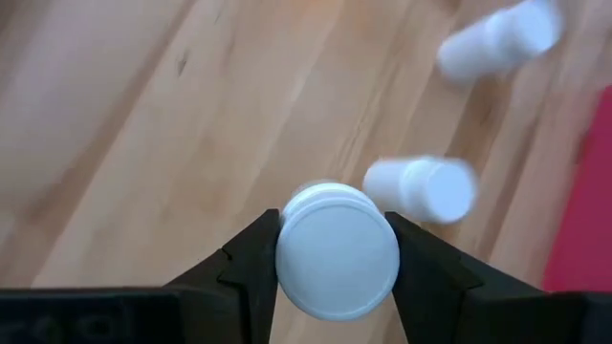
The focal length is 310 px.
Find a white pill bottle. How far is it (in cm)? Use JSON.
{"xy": [337, 250], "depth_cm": 8.6}
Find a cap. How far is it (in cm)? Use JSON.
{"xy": [286, 286], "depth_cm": 8.6}
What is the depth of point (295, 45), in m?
0.221
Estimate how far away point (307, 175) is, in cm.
22.4
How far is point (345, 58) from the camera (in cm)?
23.3
